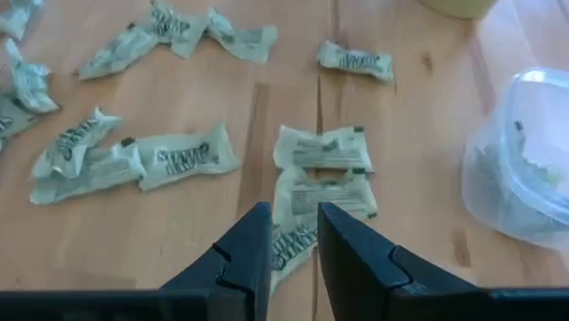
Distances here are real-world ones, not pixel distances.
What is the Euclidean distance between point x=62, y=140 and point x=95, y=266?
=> 7.3 centimetres
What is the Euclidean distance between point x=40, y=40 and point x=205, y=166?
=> 15.6 centimetres
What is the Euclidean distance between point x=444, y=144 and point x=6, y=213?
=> 25.6 centimetres
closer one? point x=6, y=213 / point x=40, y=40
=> point x=6, y=213
